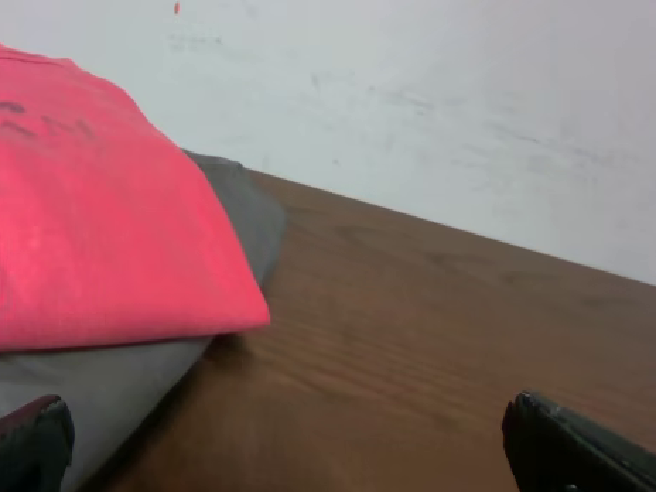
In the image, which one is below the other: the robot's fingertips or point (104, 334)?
In the image, the robot's fingertips are below point (104, 334).
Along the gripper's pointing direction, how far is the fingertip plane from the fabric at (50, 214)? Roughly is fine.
12 centimeters forward.
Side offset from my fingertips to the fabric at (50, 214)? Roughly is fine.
10 centimeters to the left to line up with the fabric at (50, 214).
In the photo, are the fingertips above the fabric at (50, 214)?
No.
